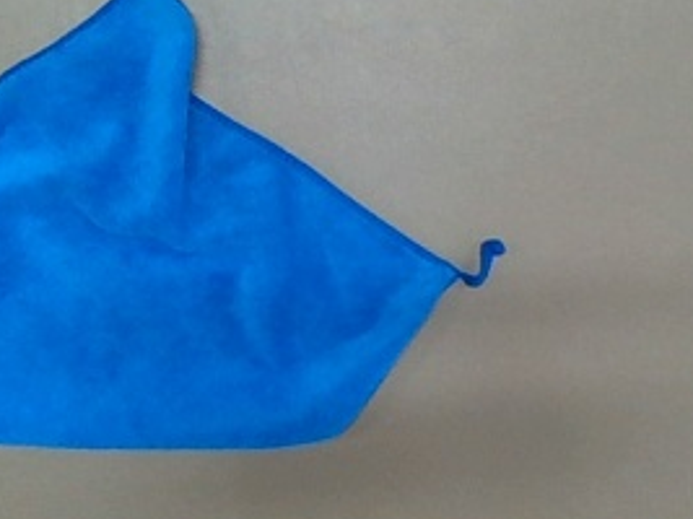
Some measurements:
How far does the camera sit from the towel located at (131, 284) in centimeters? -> 57.3
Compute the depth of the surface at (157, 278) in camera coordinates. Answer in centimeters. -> 57.2
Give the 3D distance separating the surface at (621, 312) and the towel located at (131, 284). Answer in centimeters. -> 28.2
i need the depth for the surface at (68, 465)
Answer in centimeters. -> 58.6
